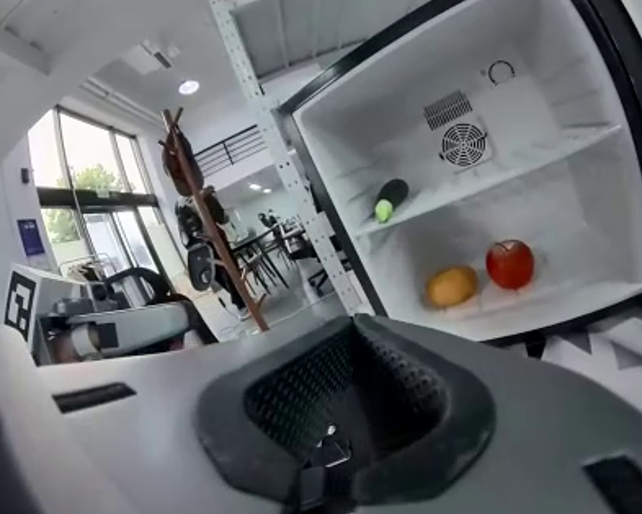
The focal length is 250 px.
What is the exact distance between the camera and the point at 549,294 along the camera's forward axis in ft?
0.940

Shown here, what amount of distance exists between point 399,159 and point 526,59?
30.7 cm

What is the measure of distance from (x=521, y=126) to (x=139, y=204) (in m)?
6.530

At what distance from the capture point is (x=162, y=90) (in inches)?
173.63

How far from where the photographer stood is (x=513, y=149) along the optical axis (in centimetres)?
33.0

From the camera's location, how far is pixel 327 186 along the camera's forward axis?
0.339 m

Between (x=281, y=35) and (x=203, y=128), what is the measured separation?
252.75 inches

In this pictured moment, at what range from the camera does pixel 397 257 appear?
432 mm

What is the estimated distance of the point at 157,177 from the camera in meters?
5.682

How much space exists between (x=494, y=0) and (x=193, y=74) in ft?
21.098

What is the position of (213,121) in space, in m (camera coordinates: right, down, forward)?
(-3.042, -3.490, 5.830)

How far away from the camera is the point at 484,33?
0.204m

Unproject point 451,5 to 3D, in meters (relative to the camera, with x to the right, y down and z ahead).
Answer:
(0.136, -0.262, 0.152)

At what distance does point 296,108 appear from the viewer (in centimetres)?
30.7

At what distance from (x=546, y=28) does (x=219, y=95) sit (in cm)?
726.4

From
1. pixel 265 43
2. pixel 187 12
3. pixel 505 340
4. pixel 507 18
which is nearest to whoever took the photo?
pixel 507 18

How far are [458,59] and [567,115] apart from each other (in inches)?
8.06

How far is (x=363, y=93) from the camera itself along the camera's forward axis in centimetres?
31.4

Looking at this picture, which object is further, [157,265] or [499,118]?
[157,265]

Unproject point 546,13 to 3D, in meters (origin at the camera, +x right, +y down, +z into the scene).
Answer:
(0.262, -0.268, 0.123)

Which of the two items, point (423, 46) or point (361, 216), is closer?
point (423, 46)

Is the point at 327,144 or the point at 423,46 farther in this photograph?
the point at 327,144

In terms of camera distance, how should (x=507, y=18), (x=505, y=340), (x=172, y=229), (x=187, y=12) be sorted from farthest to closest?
(x=172, y=229) > (x=187, y=12) > (x=505, y=340) > (x=507, y=18)
